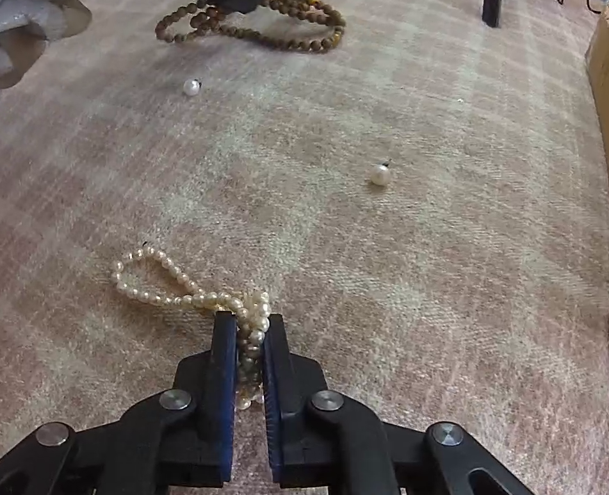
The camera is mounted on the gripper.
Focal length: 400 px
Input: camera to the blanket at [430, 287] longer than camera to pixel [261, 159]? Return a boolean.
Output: false
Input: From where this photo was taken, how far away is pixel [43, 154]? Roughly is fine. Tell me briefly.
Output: Relative to the camera, pixel [43, 154] sits at a depth of 173 mm.
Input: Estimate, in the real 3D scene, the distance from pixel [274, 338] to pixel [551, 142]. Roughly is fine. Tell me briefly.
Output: Taking depth into account, pixel [274, 338] and pixel [551, 142] are 183 mm apart.
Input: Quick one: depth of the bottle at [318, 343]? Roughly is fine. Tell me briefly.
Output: I don't see a bottle.
